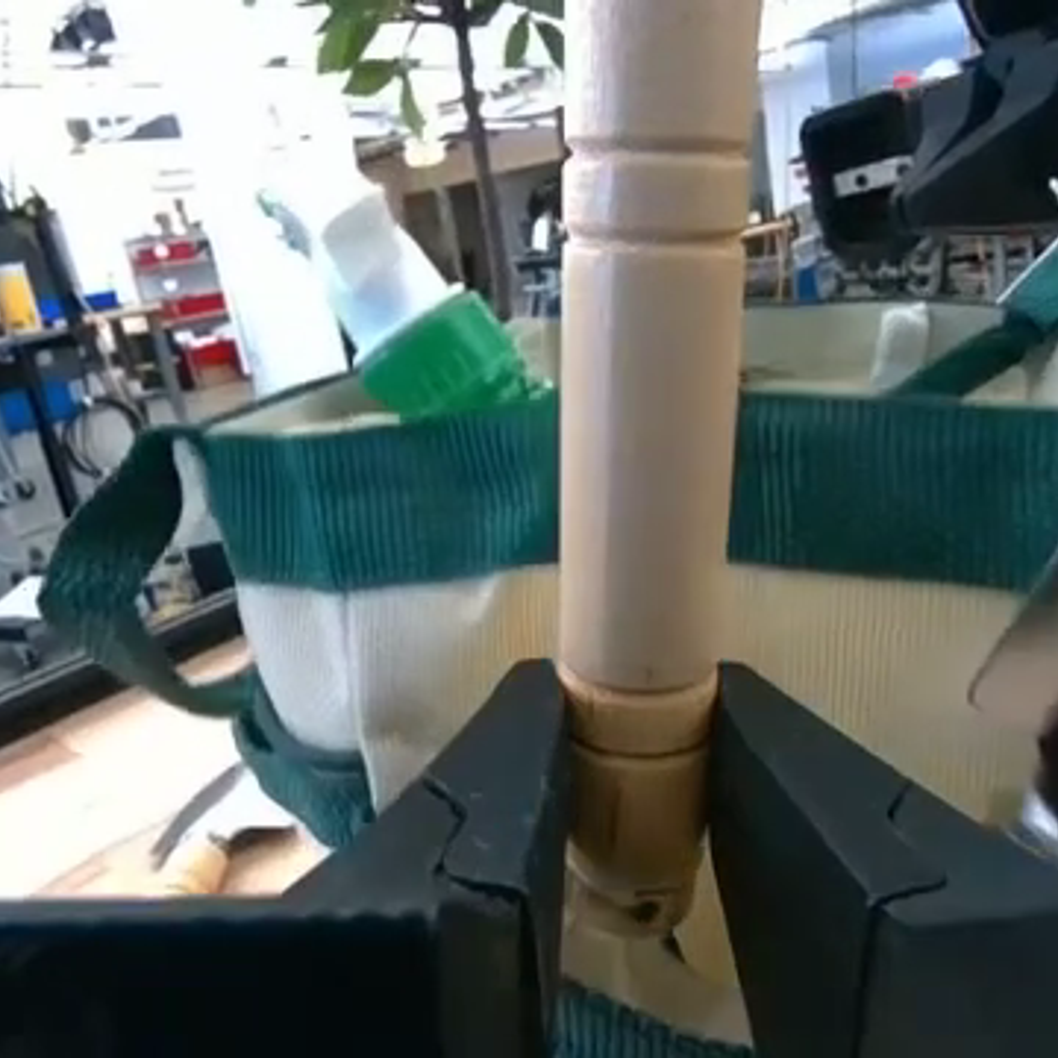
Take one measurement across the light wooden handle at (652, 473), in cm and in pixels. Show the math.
True size ≈ 1.6 cm
Opposite edges: (559, 470), (733, 476)
Apparent size = √((733 − 559)² + (476 − 470)²) = 174 px
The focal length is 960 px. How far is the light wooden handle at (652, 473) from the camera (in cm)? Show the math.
Depth = focal length × true size ÷ apparent size = 960 × 1.6 ÷ 174 = 8.8 cm
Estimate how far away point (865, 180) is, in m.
0.367
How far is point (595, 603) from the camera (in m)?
0.090
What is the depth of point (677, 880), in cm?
9.8
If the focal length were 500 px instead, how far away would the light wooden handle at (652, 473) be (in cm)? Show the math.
Depth = focal length × true size ÷ apparent size = 500 × 1.6 ÷ 174 = 4.6 cm
